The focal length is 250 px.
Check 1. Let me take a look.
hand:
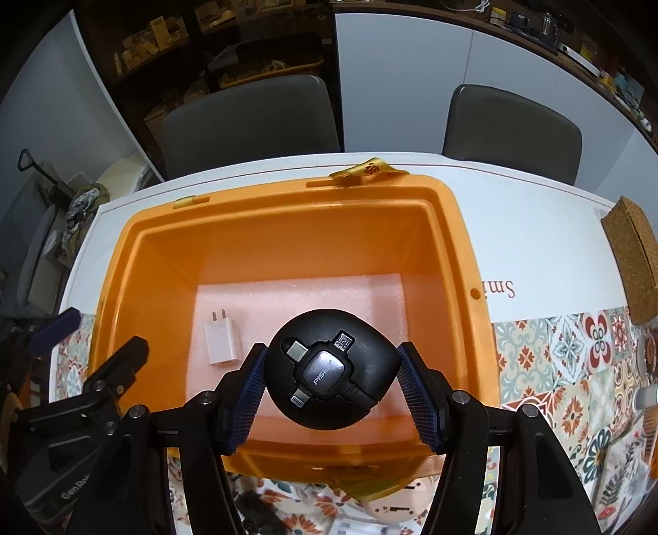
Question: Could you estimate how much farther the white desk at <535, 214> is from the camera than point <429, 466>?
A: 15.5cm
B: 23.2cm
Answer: B

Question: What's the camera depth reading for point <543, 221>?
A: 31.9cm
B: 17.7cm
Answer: A

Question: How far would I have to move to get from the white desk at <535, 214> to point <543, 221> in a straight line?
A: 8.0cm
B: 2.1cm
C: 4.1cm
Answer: B

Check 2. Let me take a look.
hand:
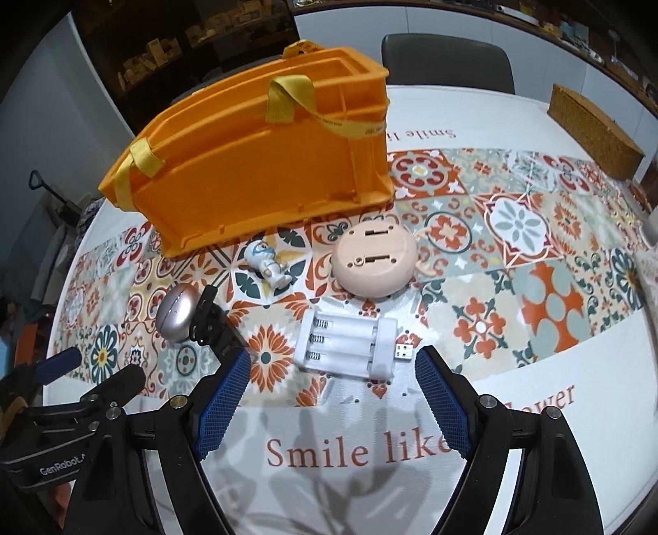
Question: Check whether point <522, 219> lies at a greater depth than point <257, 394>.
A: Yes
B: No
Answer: A

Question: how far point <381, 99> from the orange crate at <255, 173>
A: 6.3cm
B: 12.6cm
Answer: B

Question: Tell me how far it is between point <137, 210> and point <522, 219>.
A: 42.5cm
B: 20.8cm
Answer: A

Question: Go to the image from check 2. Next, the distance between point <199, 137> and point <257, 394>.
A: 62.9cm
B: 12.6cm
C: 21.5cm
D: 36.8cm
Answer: C

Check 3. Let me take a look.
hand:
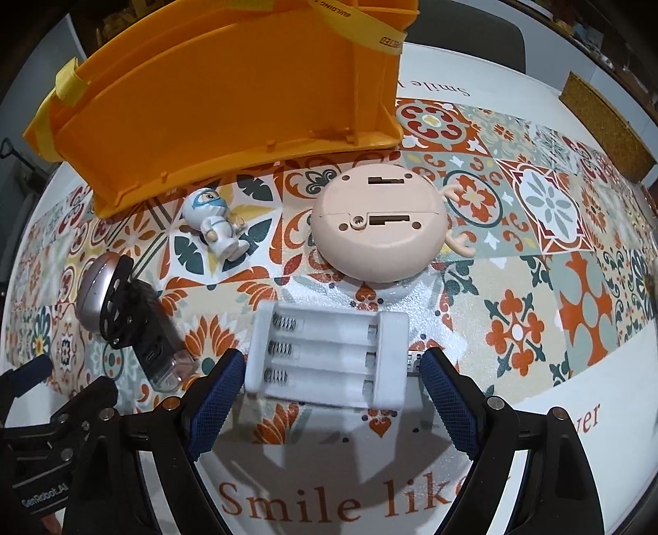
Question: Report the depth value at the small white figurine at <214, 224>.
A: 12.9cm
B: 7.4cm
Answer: A

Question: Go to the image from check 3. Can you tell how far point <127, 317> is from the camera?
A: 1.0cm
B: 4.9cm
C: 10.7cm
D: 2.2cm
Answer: C

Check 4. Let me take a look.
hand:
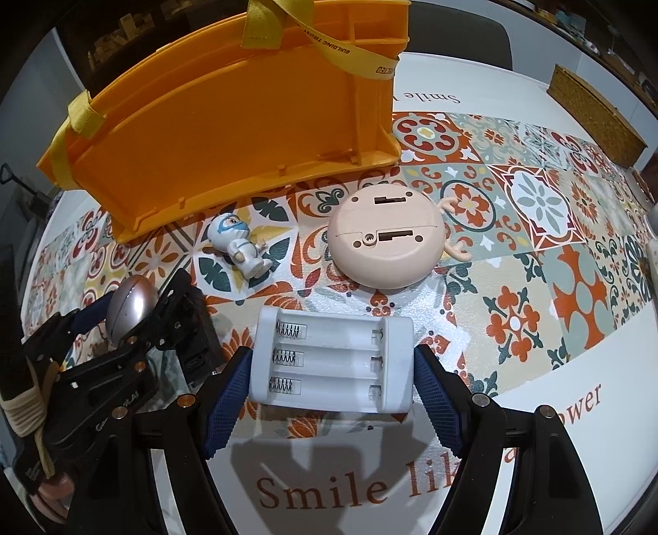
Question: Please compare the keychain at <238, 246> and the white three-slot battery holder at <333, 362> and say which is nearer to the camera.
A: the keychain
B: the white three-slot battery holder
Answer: B

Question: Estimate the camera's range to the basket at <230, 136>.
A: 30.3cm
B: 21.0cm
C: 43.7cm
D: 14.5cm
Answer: D

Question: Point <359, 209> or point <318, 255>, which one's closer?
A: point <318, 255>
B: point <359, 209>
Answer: B

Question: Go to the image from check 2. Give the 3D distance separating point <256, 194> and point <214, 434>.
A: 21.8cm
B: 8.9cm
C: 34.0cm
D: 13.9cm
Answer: A

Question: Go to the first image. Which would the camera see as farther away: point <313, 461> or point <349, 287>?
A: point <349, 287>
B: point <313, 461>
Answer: A

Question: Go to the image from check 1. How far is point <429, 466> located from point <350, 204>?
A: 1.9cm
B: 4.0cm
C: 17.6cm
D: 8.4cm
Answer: C

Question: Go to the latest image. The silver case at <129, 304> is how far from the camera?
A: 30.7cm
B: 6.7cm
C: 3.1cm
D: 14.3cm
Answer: D

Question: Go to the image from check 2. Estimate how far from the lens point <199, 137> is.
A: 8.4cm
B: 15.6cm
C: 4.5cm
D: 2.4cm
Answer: B

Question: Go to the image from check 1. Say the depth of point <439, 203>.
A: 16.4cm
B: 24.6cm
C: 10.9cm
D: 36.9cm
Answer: A

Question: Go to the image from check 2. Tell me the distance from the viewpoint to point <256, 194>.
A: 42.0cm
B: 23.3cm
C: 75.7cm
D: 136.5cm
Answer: B

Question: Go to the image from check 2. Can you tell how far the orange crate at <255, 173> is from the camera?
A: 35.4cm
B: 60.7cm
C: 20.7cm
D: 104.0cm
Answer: C

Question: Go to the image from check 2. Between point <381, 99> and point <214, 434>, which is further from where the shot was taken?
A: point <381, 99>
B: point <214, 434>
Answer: A

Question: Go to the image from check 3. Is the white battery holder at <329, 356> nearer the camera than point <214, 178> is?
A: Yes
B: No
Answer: A

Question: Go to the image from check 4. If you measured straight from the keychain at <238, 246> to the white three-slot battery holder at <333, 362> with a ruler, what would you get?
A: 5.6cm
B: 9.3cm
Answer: B

